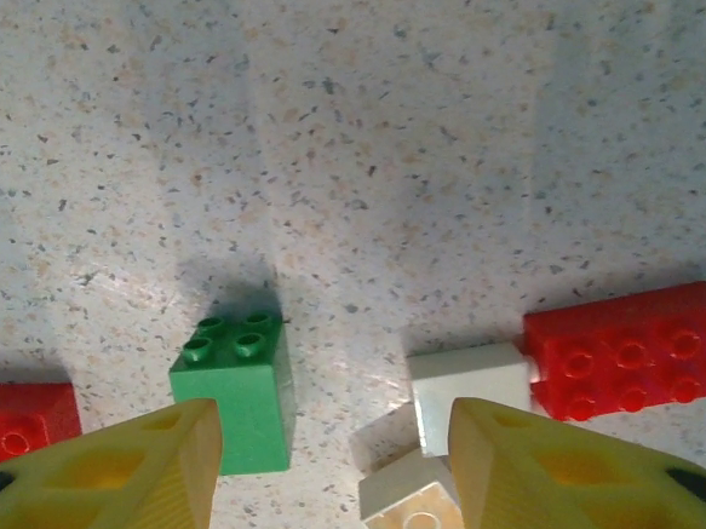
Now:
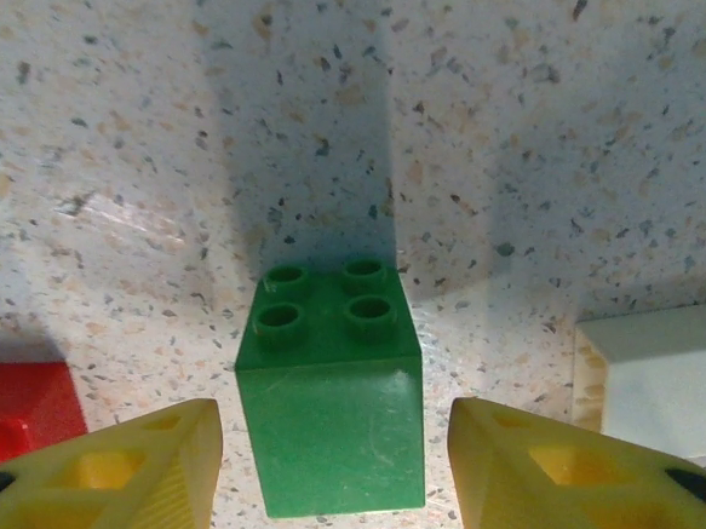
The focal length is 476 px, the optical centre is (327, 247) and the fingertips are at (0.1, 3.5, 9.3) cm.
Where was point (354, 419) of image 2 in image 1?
[240, 406]
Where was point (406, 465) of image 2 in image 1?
[272, 438]
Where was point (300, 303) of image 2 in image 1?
[213, 337]
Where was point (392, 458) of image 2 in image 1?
[264, 433]
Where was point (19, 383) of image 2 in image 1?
[40, 398]
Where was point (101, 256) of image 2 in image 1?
[99, 311]
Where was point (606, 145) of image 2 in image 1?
[402, 244]
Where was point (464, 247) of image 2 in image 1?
[325, 307]
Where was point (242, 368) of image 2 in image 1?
[172, 374]
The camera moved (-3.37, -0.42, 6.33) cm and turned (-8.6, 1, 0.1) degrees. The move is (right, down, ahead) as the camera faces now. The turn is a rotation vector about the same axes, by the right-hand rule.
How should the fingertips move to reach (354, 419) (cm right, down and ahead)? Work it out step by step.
Same point in image 1: (240, 406)
Lens distortion: small
Without the rotation = (240, 406) rotated by (8.6, -1, -0.1) degrees = (235, 330)
Disparity in x = 235 - 354 = -119 px
Pixels from centre = 235 - 327 = -92 px
Depth = (focal length * move right - pixels from centre * move ahead) / disparity = (476 * (-3.37) - (-92) * 6.33) / (-119) = (-1604.12 - (-582.36)) / (-119) = -1021.76 / (-119) = 8.6 cm
Right of the camera = (x - centre x) * depth / focal length = (354 - 327) * 8.6 / 476 = 0.5 cm
Down from the camera = (y - centre y) * depth / focal length = (419 - 247) * 8.6 / 476 = 3.1 cm
From the fingertips = (right, down, depth) - fingertips = (0.5, 3.1, 8.6) - (0.1, 3.5, 9.3) = (0.4, -0.4, -0.7) cm
If I closed now, would that point be between the fingertips? yes
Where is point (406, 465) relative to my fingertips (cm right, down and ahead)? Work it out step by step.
Same point in image 1: (272, 438)
Lens distortion: small
Without the rotation = (272, 438) rotated by (8.6, -1, -0.1) degrees = (267, 360)
Disparity in x = 267 - 406 = -139 px
Pixels from centre = 267 - 327 = -60 px
Depth = (focal length * move right - pixels from centre * move ahead) / disparity = (476 * (-3.37) - (-60) * 6.33) / (-139) = (-1604.12 - (-379.8)) / (-139) = -1224.32 / (-139) = 8.8 cm
Right of the camera = (x - centre x) * depth / focal length = (406 - 327) * 8.8 / 476 = 1.5 cm
Down from the camera = (y - centre y) * depth / focal length = (465 - 247) * 8.8 / 476 = 4.0 cm
From the fingertips = (right, down, depth) - fingertips = (1.5, 4.0, 8.8) - (0.1, 3.5, 9.3) = (1.4, 0.5, -0.5) cm
If I closed now, would that point be between the fingertips? yes
